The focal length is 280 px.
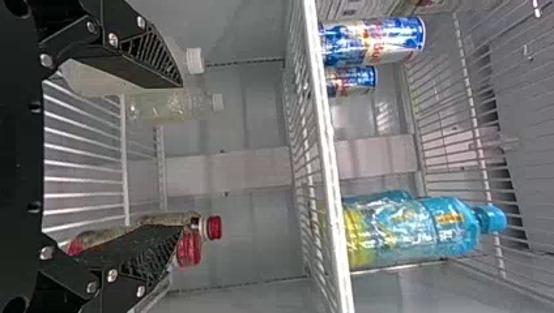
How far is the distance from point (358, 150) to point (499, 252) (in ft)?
0.973

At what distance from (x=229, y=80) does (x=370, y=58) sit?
38.7cm

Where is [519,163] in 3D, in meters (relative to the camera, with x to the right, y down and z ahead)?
(0.493, 0.018, 0.583)

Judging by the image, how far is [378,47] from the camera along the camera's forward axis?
32.5cm

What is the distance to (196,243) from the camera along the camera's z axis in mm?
325

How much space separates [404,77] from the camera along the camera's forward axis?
64.2 cm

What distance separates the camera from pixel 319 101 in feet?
0.919

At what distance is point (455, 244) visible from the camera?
313mm

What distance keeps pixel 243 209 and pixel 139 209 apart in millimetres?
213

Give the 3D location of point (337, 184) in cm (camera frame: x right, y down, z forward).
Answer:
(5.4, 2.8, 27.4)

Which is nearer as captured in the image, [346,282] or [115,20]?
[115,20]

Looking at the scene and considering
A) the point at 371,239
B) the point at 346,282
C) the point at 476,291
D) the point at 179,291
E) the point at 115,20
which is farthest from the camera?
the point at 179,291

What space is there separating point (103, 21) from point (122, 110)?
1.220 feet

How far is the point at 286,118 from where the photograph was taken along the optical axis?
635mm

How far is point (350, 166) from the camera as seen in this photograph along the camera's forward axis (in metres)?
0.613

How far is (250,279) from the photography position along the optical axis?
1.969 ft

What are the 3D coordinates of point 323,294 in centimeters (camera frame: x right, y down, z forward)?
(6.5, 21.6, 43.8)

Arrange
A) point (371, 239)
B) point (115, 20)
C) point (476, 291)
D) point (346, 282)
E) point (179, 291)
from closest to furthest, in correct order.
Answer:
point (115, 20), point (346, 282), point (371, 239), point (476, 291), point (179, 291)

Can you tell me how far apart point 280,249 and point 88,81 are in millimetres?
465

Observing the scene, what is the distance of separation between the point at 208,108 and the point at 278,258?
0.350 meters

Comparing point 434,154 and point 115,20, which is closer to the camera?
point 115,20

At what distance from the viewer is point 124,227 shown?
31.8 centimetres
